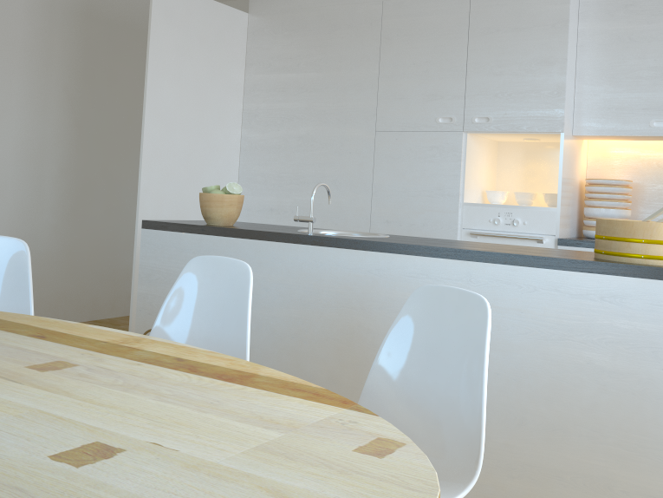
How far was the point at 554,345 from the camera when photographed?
2578 mm

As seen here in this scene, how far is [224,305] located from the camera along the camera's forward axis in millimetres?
2381

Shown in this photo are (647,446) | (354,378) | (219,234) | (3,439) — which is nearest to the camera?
(3,439)

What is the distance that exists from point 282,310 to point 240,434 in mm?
1904

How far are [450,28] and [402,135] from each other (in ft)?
2.38

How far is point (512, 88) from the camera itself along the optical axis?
14.6 feet

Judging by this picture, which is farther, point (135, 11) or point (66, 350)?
point (135, 11)

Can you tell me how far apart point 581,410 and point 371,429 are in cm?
146

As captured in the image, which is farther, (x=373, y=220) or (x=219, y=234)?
(x=373, y=220)

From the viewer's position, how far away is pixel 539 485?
103 inches

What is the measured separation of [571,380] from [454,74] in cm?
256

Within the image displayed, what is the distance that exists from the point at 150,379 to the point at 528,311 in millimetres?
1484

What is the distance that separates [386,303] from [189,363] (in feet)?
4.28

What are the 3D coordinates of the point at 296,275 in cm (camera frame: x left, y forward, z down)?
(14, 310, 10)

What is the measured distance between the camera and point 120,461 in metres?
1.08

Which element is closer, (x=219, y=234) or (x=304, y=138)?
(x=219, y=234)

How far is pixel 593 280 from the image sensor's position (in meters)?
2.50

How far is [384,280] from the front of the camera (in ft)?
9.50

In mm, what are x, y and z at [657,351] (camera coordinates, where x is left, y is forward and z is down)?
(-1004, 2414, 314)

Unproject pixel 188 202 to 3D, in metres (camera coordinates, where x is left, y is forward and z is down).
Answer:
(0.95, 5.09, -0.31)

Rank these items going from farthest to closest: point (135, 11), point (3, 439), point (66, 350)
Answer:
point (135, 11)
point (66, 350)
point (3, 439)

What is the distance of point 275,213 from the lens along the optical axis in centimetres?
535

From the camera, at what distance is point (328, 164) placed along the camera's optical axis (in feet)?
16.8
